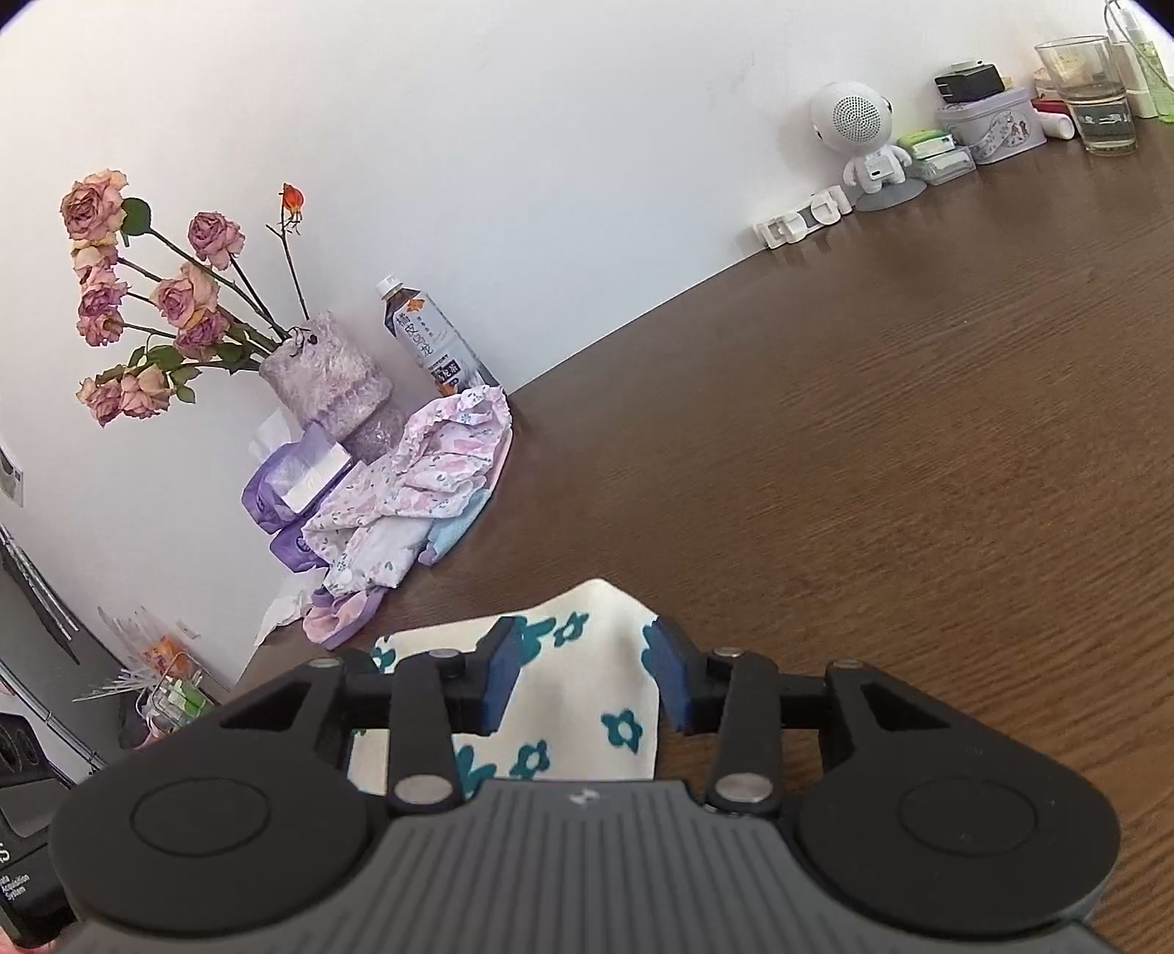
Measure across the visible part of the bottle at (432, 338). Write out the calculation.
Real size ≈ 5.8 cm
Edge pixels: (412, 355), (451, 324)
Size in pixels = √((451 - 412)² + (355 - 324)²) = 50 px
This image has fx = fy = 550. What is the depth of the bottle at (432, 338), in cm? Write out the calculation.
Depth = focal length × real size / size in pixels = 550 × 5.8 / 50 = 63.8 cm
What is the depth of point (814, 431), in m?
0.25
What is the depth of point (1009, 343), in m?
0.20
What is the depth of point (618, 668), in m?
0.17
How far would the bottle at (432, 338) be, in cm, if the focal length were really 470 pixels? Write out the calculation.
Depth = focal length × real size / size in pixels = 470 × 5.8 / 50 = 54.5 cm
